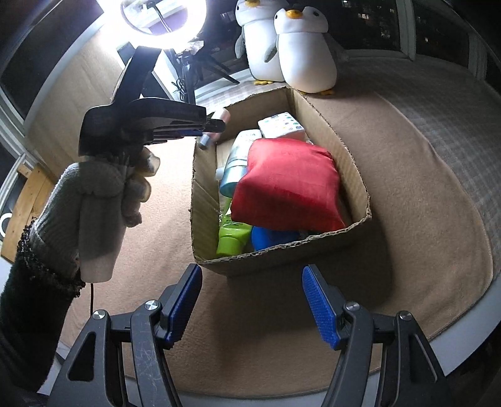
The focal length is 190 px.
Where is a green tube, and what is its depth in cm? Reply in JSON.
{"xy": [234, 234], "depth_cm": 20.6}
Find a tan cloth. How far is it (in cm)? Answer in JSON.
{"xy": [251, 339], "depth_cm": 17.6}
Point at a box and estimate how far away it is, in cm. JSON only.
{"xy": [246, 112], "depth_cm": 29.8}
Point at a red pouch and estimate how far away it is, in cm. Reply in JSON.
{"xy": [289, 187], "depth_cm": 16.3}
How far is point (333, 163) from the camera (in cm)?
19.9
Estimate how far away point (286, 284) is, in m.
0.194
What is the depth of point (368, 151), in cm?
23.4
